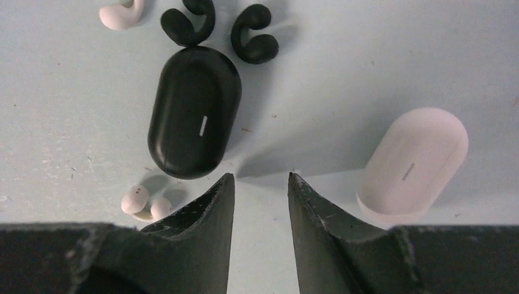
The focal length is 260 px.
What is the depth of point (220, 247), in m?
0.092
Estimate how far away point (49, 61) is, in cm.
13.8
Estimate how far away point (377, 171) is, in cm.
13.5
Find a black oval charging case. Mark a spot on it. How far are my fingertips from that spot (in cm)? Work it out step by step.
Where the fingertips would meet: at (260, 178), depth ≈ 14.9 cm
Black oval charging case: at (199, 92), depth ≈ 11.9 cm
Ahead = object depth − fingertip depth = 11.9 − 14.9 = -3.0 cm
Right of the fingertips ≈ -2.8 cm
Down from the fingertips ≈ -4.2 cm
Straight-line distance = √(ahead² + right² + down²) = √((-3.0)² + (-2.8)² + (-4.2)²) = 5.9 cm
